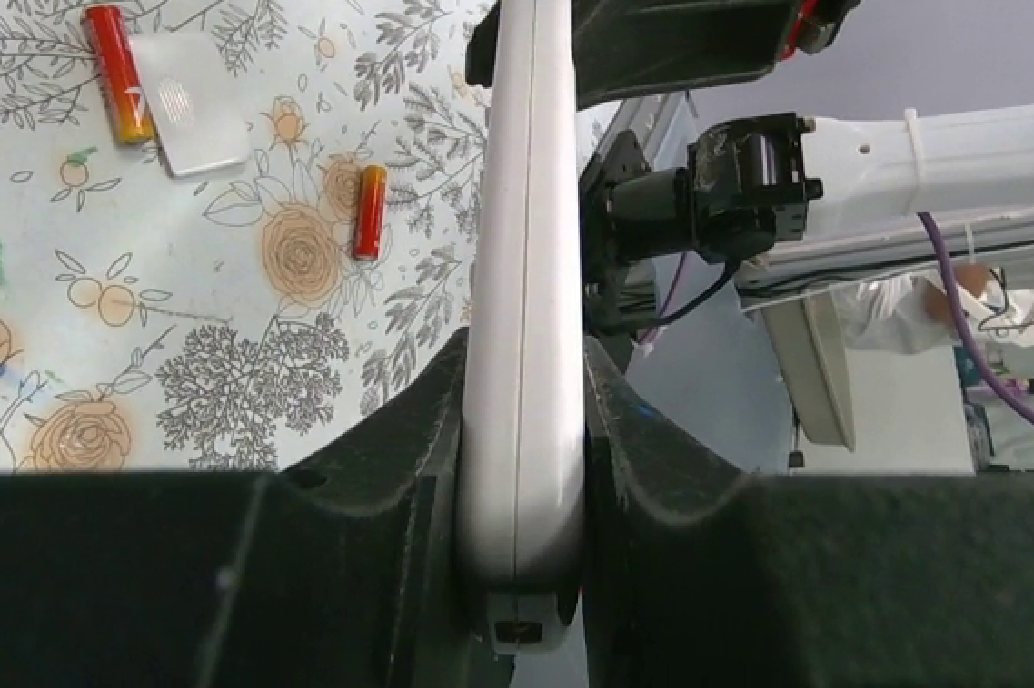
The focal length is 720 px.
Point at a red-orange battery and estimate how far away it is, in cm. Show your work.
Location: (106, 28)
Edge pixels: (100, 6), (138, 142)
Span in pixels = sqrt((138 - 100)^2 + (142 - 6)^2) = 141 px
Actual span ≈ 4.4 cm
Distance = focal length * actual span / span in pixels = 720 * 4.4 / 141 = 22.5 cm
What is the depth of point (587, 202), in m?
0.514
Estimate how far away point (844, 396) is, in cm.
102.8
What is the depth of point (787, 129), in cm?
45.4
